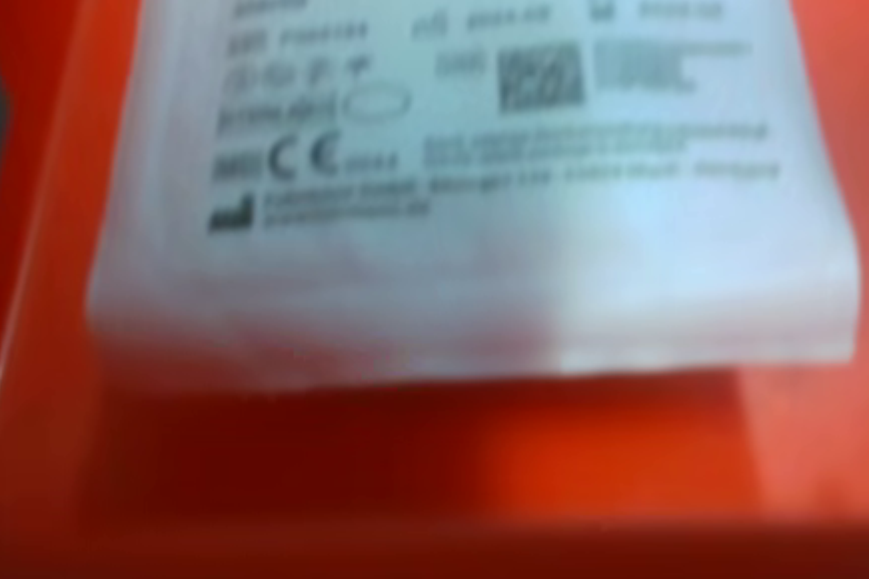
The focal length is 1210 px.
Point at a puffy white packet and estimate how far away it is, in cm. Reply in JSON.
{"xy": [466, 120], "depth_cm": 11.8}
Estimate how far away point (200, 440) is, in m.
0.131
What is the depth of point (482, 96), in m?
0.119
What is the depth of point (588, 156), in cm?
11.4
